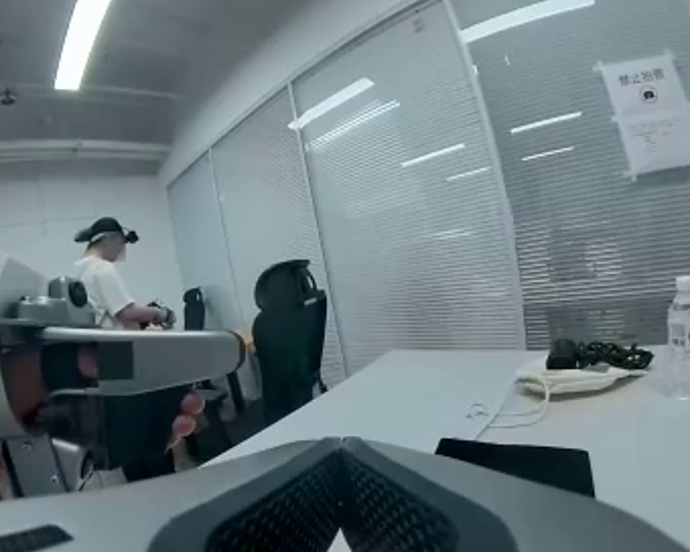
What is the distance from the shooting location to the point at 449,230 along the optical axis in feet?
4.604

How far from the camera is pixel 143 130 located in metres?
3.030

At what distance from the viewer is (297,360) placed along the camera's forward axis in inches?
44.96

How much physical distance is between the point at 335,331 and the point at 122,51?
3242 millimetres

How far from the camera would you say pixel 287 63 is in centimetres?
187.5

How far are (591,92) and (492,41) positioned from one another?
49.1 cm

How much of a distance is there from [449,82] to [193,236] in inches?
104.77

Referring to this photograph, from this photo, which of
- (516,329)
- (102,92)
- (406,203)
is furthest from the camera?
(102,92)

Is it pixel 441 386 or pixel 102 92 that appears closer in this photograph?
pixel 441 386

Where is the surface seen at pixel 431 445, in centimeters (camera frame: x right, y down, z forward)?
(15.6, 30.3, 49.2)

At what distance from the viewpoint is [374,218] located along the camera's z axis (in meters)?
1.647

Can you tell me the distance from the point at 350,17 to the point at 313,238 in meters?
1.385

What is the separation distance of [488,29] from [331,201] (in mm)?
1215

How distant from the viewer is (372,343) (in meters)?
1.777

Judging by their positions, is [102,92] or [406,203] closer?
[406,203]

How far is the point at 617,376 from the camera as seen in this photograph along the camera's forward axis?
1.580 feet

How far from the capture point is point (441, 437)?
51.0cm

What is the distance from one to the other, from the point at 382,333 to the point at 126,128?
3.564 meters

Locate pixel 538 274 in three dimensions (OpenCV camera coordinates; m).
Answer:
(0.831, -0.012, 1.187)

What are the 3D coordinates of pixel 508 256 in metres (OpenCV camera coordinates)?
(0.718, -0.090, 1.254)

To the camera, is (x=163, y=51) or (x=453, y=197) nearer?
(x=453, y=197)

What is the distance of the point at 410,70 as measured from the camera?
1386 mm

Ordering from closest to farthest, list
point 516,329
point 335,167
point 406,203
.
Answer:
point 516,329
point 406,203
point 335,167
